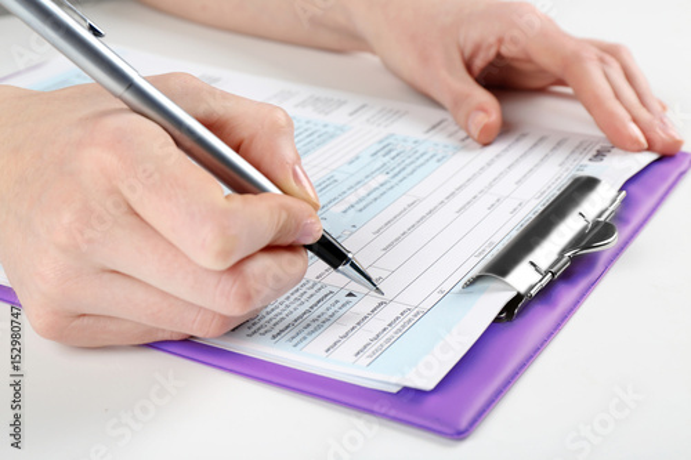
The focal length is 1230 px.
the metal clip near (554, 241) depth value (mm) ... 507
